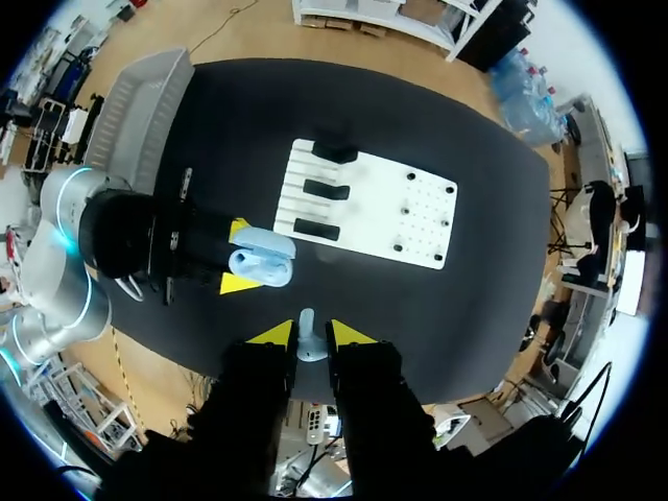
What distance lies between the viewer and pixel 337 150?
0.31m

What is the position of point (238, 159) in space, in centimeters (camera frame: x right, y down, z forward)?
(-13.8, -14.2, 33.5)

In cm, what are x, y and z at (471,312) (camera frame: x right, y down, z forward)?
(30.9, 14.2, 36.1)

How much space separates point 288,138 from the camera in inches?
13.15

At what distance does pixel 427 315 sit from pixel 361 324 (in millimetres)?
127

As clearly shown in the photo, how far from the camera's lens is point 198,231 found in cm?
17.1

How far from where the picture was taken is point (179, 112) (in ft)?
1.06

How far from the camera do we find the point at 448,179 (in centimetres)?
34.1

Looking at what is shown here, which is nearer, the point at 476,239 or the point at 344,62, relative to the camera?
the point at 476,239

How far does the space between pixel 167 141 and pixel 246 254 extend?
14.39 inches

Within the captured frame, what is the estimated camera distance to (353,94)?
0.33m

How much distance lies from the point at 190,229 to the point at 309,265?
0.21 metres

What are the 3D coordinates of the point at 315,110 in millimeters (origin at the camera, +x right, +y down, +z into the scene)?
(-8, -229, 330)

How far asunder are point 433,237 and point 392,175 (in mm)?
125

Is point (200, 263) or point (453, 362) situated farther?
point (453, 362)

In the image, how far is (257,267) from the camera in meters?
0.16

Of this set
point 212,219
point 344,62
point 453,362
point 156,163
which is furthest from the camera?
point 344,62

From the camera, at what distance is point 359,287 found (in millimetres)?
355

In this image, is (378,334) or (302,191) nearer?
(302,191)

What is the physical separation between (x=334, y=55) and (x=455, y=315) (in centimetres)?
147.9

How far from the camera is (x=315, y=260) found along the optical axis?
35.0 cm

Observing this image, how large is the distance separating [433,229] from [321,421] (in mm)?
533

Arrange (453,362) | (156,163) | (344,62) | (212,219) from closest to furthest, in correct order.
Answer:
(212,219) < (156,163) < (453,362) < (344,62)
